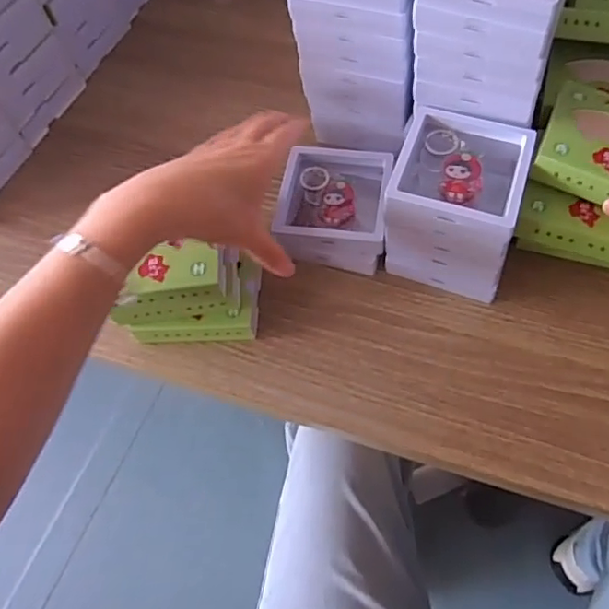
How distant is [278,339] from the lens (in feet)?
1.487

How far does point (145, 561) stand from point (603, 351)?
1.026 m

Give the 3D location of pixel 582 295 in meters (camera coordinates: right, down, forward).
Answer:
(0.221, -0.007, 0.436)

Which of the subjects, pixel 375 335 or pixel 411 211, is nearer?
pixel 411 211

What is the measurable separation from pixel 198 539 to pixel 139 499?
0.137m

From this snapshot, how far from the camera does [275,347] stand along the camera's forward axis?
451 mm

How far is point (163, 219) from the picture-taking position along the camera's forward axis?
339 mm

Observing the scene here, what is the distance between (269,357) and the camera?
449mm

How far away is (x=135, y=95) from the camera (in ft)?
1.916

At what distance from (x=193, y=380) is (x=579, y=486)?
28.1 cm

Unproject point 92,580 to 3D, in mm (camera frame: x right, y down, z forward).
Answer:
(-372, 487, 1159)

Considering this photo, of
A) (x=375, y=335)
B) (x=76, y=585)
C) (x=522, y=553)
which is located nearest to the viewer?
(x=375, y=335)

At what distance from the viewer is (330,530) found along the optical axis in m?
0.602

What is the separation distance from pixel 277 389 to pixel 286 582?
0.846ft

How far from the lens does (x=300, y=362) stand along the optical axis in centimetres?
44.3

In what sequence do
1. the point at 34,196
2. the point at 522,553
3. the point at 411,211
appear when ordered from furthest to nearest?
the point at 522,553, the point at 34,196, the point at 411,211

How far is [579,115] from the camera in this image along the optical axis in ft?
1.259

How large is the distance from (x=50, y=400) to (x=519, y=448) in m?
0.293

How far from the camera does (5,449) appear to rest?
323 mm

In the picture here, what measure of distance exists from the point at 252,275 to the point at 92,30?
33.4cm

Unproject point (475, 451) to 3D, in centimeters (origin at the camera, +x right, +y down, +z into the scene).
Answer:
(11.9, 10.0, 39.9)

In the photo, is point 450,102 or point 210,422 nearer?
point 450,102
